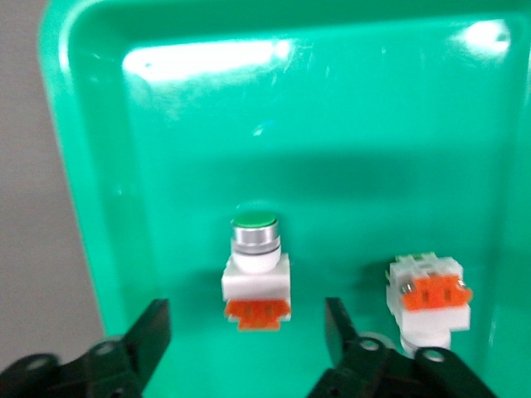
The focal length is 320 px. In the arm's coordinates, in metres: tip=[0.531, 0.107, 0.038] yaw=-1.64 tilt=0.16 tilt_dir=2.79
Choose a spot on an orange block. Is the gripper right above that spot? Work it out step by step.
Orange block: at (257, 314)
Spot straight below the gripper: (249, 314)
Gap right in the image ≈ 0.004 m
Gap up in the image ≈ 0.000 m
Image right, in the arm's axes = (cos(yaw), sin(yaw)) = (cos(-1.64), sin(-1.64)) = (-0.069, -0.998)
Image up, in the arm's axes = (-sin(yaw), cos(yaw)) = (0.998, -0.069)
Move = gap right * image right + gap up * image up = 0.004 * (-0.069, -0.998) + 0.000 * (0.998, -0.069) = (0.000, -0.004) m
Target = tip + move = (0.531, 0.107) + (0.000, -0.004) = (0.531, 0.103) m
Length of the move = sqrt(0.000^2 + (-0.004)^2) = 0.004 m
Lined up (within 0.02 m)? 0.004 < 0.02, so yes
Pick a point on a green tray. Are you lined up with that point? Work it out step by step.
Green tray: at (366, 120)
Spot straight below the gripper: (249, 314)
Gap right in the image ≈ 0.064 m
Gap up in the image ≈ 0.101 m
Image right, in the arm's axes = (cos(yaw), sin(yaw)) = (cos(-1.64), sin(-1.64)) = (-0.069, -0.998)
Image up, in the arm's axes = (-sin(yaw), cos(yaw)) = (0.998, -0.069)
Move = gap right * image right + gap up * image up = 0.064 * (-0.069, -0.998) + 0.101 * (0.998, -0.069) = (0.096, -0.071) m
Target = tip + move = (0.531, 0.107) + (0.096, -0.071) = (0.627, 0.036) m
Length of the move = sqrt(0.096^2 + (-0.071)^2) = 0.119 m
Lined up (within 0.02 m)? 0.119 >= 0.02, so no
